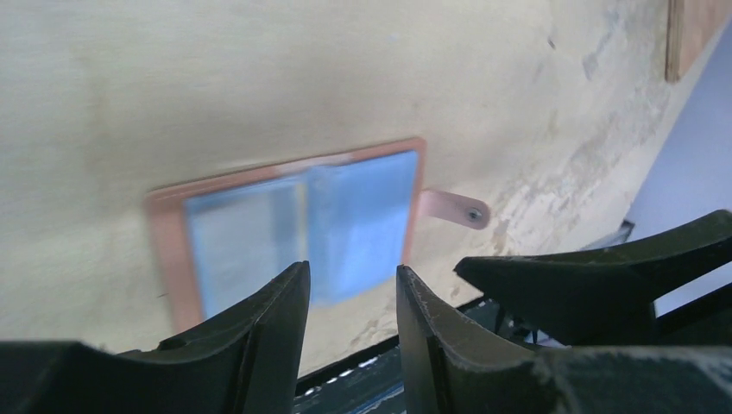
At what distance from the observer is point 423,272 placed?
31.4 cm

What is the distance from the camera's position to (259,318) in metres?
0.087

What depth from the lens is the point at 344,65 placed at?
18.2 centimetres

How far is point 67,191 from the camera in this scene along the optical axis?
136 mm

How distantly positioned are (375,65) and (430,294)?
0.429 feet

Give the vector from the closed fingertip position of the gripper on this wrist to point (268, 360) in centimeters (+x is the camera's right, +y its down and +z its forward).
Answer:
(-1.6, 1.0, -6.3)

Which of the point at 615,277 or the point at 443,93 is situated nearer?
the point at 615,277

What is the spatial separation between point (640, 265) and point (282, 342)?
0.504 feet

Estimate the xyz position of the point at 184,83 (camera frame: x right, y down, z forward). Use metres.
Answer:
(-0.073, -0.049, 0.143)

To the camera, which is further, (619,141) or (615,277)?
(619,141)

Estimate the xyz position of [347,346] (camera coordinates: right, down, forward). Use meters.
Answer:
(-0.019, 0.108, 0.295)

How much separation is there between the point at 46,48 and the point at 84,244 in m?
0.073

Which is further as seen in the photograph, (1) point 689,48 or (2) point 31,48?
(1) point 689,48

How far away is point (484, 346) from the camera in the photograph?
0.234ft

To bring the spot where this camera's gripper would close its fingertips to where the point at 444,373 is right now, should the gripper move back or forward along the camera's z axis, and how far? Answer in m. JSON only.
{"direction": "back", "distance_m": 0.090}

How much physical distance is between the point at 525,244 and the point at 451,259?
0.439ft

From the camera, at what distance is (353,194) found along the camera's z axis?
219 millimetres

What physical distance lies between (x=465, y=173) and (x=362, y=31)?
0.143 m

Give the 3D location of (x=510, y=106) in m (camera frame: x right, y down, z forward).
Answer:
(0.105, -0.079, 0.281)

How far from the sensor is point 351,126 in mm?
201

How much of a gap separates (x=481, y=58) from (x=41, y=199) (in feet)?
0.777

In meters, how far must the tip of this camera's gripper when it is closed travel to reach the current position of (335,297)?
0.107

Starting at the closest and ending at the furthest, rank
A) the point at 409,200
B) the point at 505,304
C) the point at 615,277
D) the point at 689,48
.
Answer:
the point at 615,277, the point at 505,304, the point at 409,200, the point at 689,48

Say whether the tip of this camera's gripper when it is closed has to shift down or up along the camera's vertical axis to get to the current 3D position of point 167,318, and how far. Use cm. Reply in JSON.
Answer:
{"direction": "down", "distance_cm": 3.0}

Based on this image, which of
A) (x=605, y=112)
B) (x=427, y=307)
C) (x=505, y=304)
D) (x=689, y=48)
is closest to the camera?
(x=427, y=307)

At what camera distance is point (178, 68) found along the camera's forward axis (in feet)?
0.458

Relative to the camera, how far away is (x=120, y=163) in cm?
14.2
